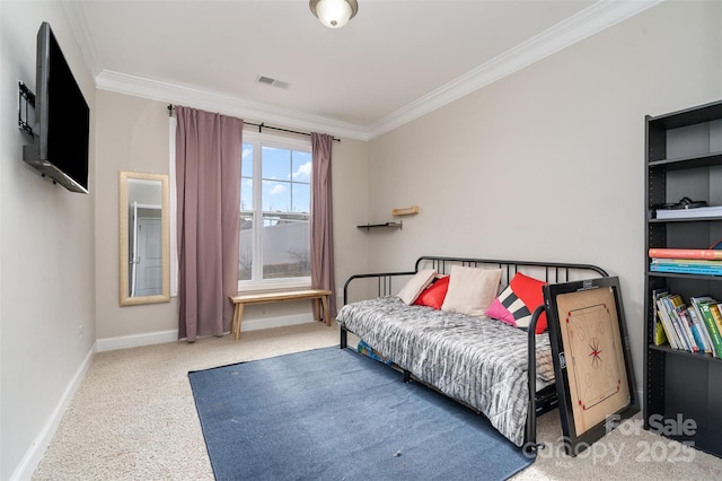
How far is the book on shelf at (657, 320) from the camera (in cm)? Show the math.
Endpoints: (660, 290), (662, 345)
Real size ≈ 30.0 cm
Size in pixels = √((662 - 660)² + (345 - 290)²) = 55 px
Focal length ≈ 340 px
Depth = focal length × real size / size in pixels = 340 × 30.0 / 55 = 185.5 cm
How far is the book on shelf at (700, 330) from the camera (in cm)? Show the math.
Endpoints: (700, 297), (705, 352)
Real size ≈ 27.5 cm
Size in pixels = √((705 - 700)² + (352 - 297)²) = 55 px
Depth = focal length × real size / size in pixels = 340 × 27.5 / 55 = 170.0 cm
